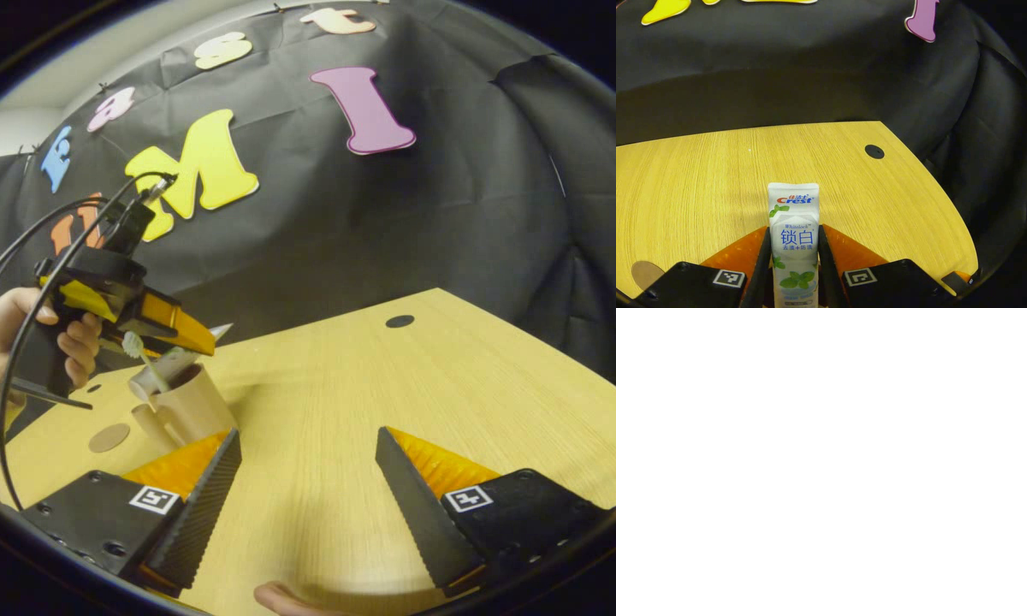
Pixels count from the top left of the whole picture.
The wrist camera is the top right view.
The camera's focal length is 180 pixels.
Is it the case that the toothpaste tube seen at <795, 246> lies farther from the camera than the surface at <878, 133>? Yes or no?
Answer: no
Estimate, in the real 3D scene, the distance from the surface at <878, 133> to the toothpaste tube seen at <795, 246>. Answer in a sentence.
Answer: The surface at <878, 133> and the toothpaste tube seen at <795, 246> sit about 44.7 centimetres from each other.
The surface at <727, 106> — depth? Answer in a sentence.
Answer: The camera is separated from the surface at <727, 106> by 30.7 centimetres.
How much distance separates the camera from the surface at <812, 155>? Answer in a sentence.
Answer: From the lens, the surface at <812, 155> is about 35.7 centimetres away.
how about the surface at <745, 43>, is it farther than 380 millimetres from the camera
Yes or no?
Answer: no
